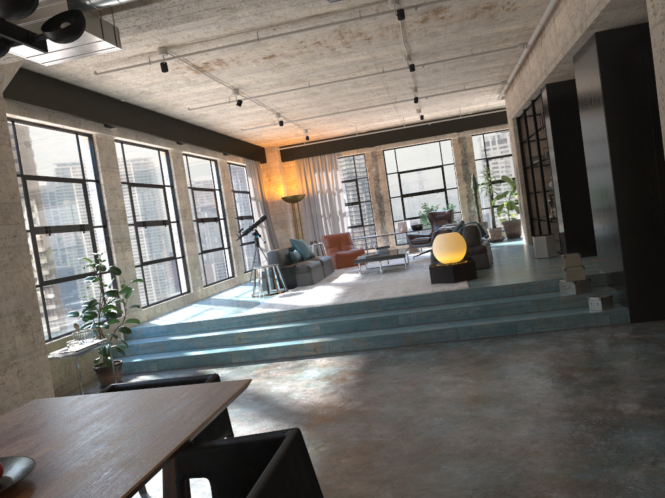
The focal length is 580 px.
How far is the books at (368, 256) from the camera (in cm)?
1052.6
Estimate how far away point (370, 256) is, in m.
10.520
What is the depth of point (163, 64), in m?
6.307
